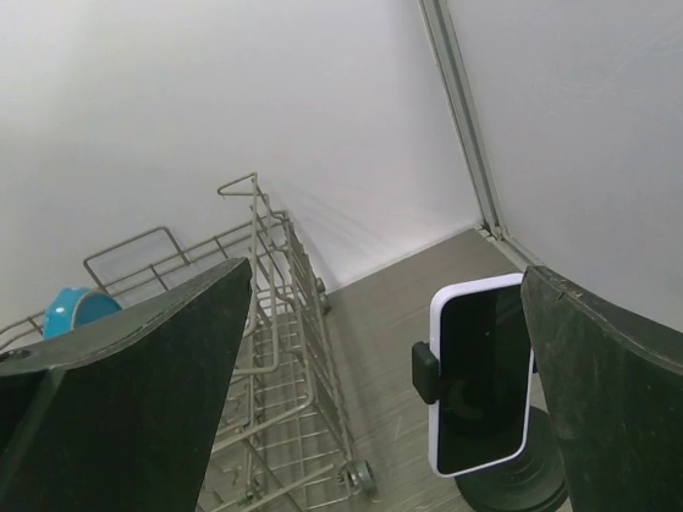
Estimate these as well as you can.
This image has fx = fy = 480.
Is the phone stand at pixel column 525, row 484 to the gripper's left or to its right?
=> Right.
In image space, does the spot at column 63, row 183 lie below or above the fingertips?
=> Above.
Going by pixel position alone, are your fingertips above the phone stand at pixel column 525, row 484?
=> Yes.
